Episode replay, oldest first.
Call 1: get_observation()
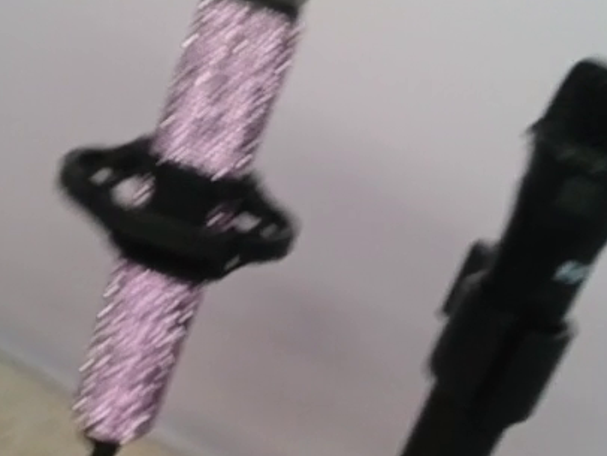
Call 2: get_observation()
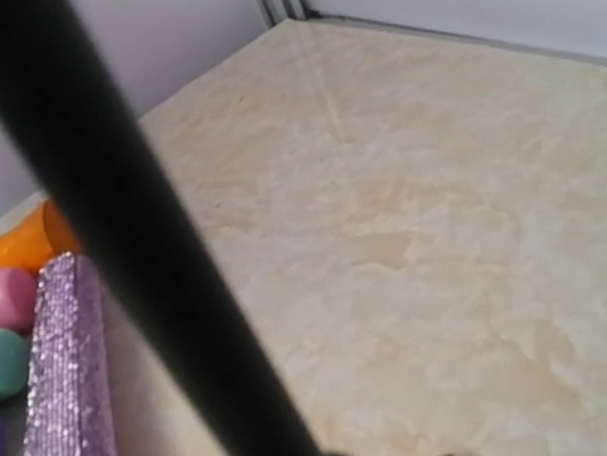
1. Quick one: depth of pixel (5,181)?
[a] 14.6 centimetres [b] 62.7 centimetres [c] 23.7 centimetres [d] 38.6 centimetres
[b]
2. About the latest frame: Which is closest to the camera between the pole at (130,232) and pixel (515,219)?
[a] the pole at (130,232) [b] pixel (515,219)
[a]
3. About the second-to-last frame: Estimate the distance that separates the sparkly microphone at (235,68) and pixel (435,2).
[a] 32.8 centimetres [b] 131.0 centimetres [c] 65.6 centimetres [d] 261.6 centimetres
[a]
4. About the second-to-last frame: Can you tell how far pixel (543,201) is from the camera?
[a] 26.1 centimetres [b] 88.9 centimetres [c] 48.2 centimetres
[a]
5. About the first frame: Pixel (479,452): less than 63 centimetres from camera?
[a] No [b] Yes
[b]
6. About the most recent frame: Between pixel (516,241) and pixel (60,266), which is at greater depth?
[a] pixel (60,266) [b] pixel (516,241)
[a]
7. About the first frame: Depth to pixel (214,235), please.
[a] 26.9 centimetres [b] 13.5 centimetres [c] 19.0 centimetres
[a]
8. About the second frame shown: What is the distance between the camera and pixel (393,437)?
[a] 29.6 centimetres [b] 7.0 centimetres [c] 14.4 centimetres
[a]
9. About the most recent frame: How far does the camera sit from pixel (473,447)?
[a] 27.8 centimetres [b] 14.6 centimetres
[a]
